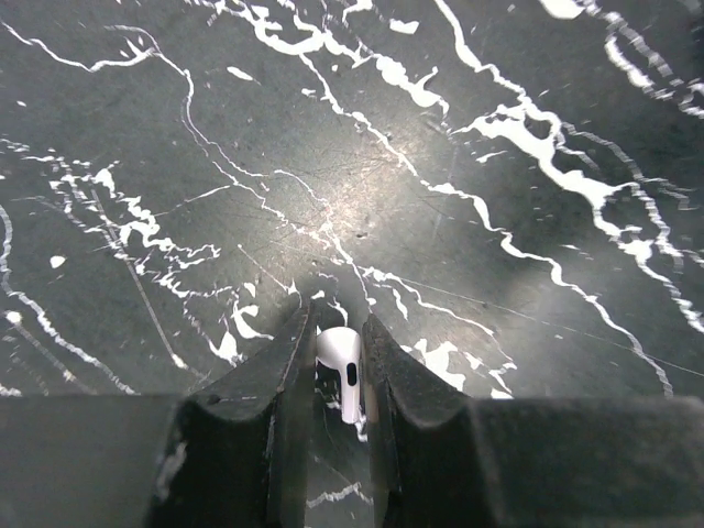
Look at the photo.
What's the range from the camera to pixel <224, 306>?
It's 16.8 centimetres away.
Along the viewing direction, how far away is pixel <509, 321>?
I'd say 17.2 centimetres.
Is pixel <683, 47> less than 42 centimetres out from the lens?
yes
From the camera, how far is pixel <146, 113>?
That's 16.9 centimetres.
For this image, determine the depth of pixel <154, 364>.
Estimated at 16.6 centimetres.
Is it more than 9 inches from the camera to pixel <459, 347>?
no
